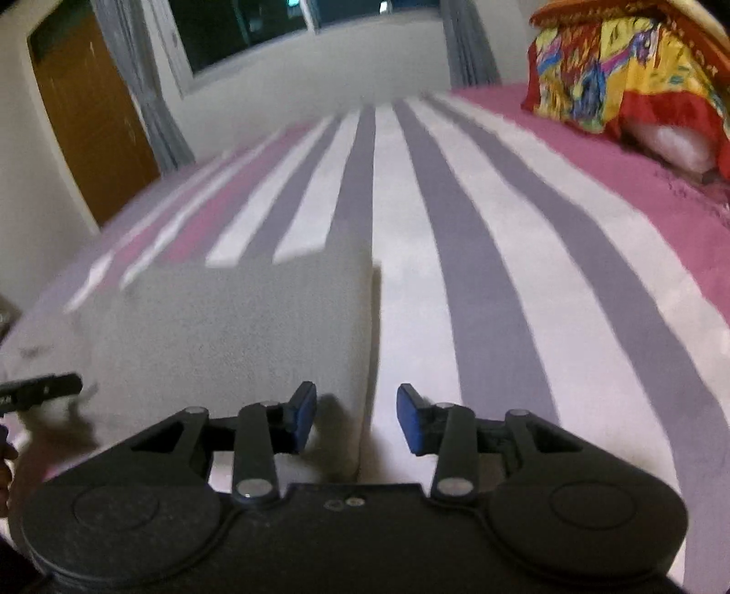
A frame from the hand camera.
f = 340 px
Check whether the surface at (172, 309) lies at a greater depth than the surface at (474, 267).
yes
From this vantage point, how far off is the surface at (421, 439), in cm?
10.0
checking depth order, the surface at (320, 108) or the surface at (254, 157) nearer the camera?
surface at (254, 157)
